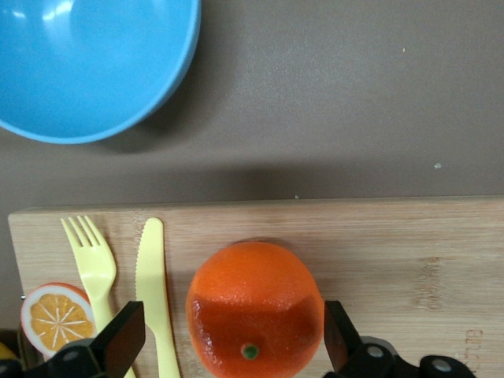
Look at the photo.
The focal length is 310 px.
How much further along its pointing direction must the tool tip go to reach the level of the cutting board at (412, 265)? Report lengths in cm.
2.6 centimetres
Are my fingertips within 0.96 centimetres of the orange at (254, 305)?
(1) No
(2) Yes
(1)
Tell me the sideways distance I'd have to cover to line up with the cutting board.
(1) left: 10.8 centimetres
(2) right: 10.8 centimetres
(2)
